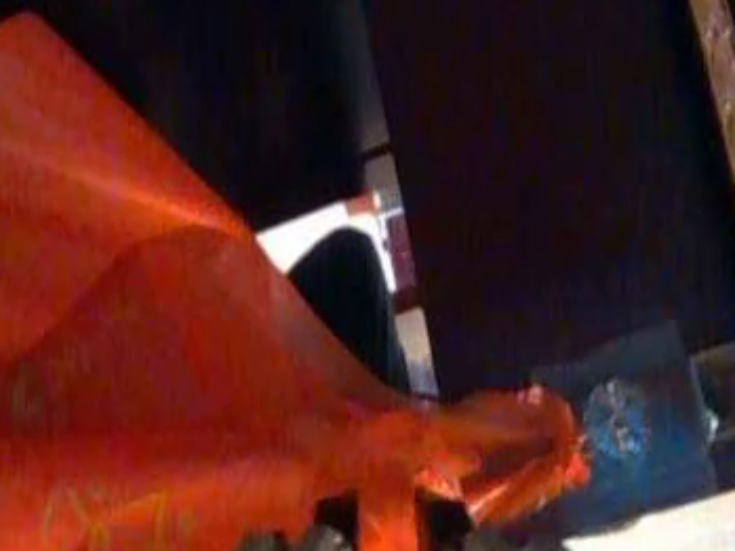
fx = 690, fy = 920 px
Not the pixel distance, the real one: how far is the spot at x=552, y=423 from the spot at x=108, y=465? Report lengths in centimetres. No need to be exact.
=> 16 cm
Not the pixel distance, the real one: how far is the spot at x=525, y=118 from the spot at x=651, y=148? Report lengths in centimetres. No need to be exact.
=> 7 cm
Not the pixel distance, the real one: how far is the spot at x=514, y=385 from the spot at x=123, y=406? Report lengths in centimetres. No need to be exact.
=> 15 cm
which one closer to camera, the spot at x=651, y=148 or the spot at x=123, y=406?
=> the spot at x=123, y=406
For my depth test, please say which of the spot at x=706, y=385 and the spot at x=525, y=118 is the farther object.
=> the spot at x=525, y=118
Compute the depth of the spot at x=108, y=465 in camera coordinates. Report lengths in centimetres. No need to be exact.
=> 24 cm
